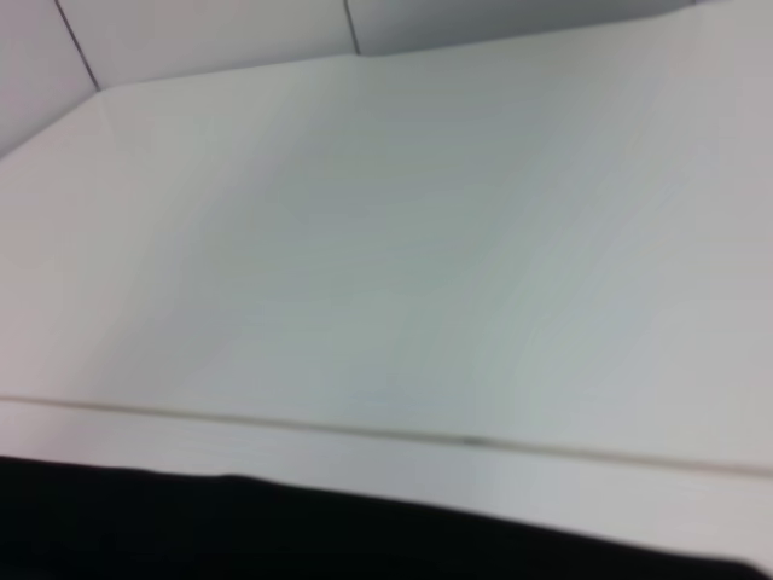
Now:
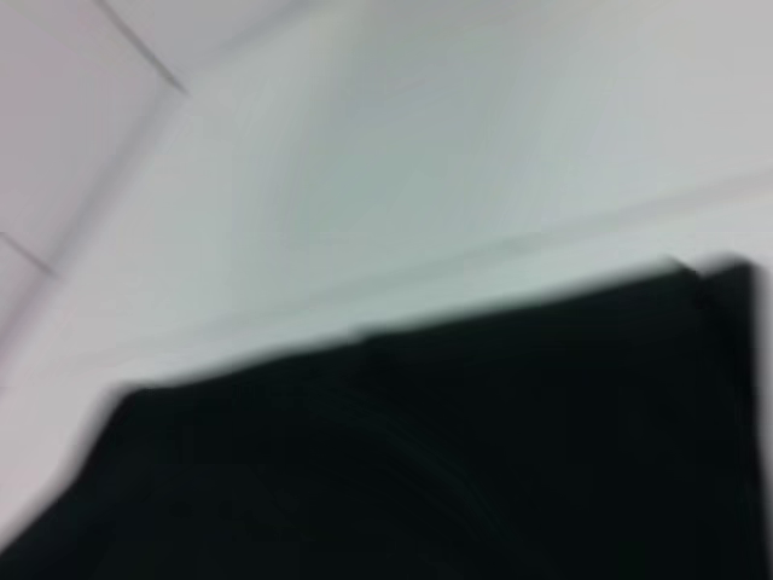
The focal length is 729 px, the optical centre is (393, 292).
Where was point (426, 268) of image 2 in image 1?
[357, 427]
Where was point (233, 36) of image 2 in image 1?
[176, 51]
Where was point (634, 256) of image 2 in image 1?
[641, 517]
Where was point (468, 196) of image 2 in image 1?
[425, 346]
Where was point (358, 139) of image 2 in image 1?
[298, 221]
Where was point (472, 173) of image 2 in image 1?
[435, 317]
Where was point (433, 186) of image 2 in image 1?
[382, 316]
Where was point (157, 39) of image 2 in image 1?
[88, 24]
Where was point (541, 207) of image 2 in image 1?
[519, 396]
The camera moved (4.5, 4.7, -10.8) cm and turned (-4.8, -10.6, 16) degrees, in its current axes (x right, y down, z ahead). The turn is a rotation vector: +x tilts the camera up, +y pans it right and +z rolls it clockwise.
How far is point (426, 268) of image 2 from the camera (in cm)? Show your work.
Match in image 1: (357, 427)
Lens distortion: small
Without the rotation = (357, 427) rotated by (4.8, 10.6, -16) degrees = (521, 352)
Shift in x = 521 - 426 = 95 px
Pixels from centre = 521 - 393 = 128 px
Depth = (focal length * move right - pixels from centre * move ahead) / shift = (729 * 4.5 - 128 * (-10.8)) / 95 = (3280.5 - (-1382.4)) / 95 = 4662.9 / 95 = 49.1 cm
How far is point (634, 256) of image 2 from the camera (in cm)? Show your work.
Match in image 1: (641, 517)
Lens distortion: small
Without the rotation = (641, 517) rotated by (4.8, 10.6, -16) degrees = (845, 368)
Shift in x = 845 - 634 = 211 px
Pixels from centre = 845 - 393 = 452 px
Depth = (focal length * move right - pixels from centre * move ahead) / shift = (729 * 4.5 - 452 * (-10.8)) / 211 = (3280.5 - (-4881.6)) / 211 = 8162.1 / 211 = 38.7 cm
